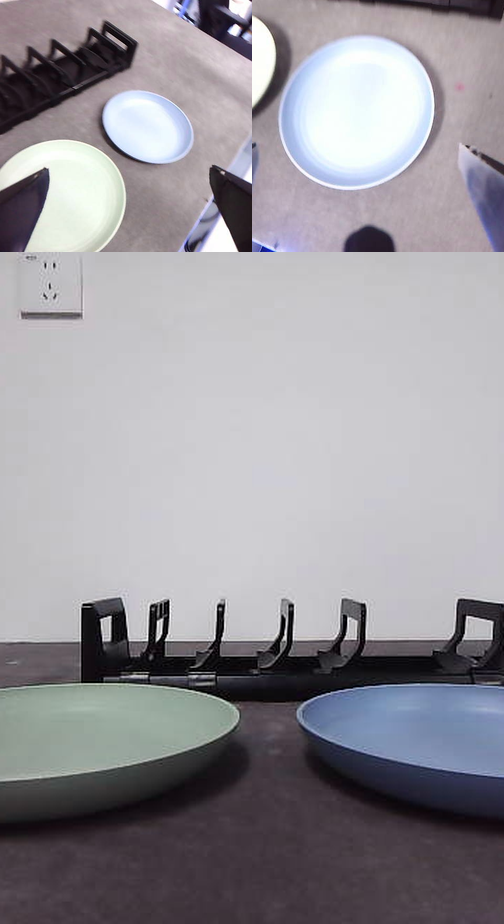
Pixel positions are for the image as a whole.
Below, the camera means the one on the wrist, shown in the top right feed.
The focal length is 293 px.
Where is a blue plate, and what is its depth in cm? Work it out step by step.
Position in the image: (357, 109)
Endpoints: (356, 36), (356, 189)
Apparent span = 189 − 36 = 153 px
Real span ≈ 20.2 cm
Distance from the camera = focal length × real span ÷ apparent span = 293 × 20.2 ÷ 153 = 38.7 cm
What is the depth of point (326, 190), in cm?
36.0
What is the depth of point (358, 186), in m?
0.341
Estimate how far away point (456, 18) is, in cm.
40.2
